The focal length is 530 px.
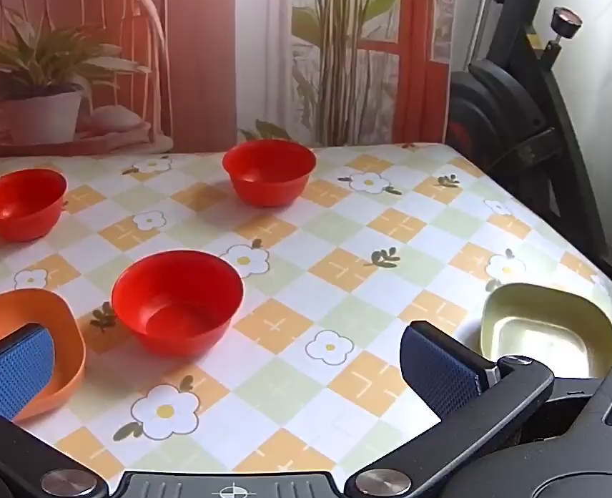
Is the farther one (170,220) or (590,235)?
(590,235)

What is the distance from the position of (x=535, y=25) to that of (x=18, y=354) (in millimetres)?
999

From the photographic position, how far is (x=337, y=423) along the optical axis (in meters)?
0.42

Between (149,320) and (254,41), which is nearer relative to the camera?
(149,320)

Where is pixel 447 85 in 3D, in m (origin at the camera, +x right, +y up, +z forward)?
(0.266, 0.291, 0.924)

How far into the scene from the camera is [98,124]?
82.5cm

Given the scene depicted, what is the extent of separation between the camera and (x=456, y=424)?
0.08 m

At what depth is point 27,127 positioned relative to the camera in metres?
0.79

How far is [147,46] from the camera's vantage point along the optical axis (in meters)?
0.77

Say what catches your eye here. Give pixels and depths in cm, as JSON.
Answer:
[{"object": "exercise bike", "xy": [558, 112], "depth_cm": 82.2}, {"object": "pale green plate", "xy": [549, 331], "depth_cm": 50.7}, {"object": "table", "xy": [367, 245], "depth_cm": 61.1}]

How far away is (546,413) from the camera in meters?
0.09

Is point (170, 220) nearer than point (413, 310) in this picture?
No

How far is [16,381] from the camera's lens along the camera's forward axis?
0.10m

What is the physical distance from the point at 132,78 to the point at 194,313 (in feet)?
1.55

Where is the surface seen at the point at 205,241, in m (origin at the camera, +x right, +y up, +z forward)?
(-0.114, 0.008, 0.601)

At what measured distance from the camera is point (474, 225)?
652 millimetres

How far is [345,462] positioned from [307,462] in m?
0.03

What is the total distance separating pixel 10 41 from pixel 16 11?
2.09 inches
